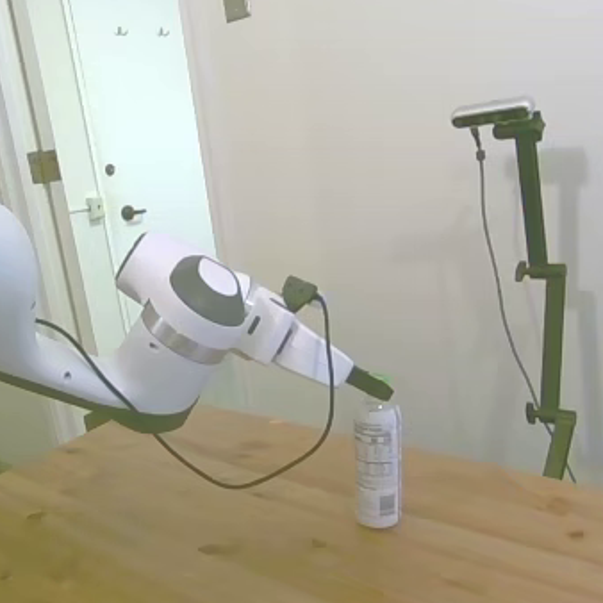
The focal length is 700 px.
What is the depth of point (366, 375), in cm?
83.5
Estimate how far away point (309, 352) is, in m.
0.734
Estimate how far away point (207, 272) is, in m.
0.693
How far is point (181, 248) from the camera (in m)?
0.754
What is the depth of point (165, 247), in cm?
74.2
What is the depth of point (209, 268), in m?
0.703
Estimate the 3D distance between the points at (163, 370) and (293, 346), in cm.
14.1
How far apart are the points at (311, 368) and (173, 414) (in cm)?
15.0
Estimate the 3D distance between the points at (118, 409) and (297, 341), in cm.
19.4
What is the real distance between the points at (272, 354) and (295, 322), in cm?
4.2
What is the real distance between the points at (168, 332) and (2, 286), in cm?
17.8
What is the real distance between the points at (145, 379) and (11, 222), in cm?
21.0
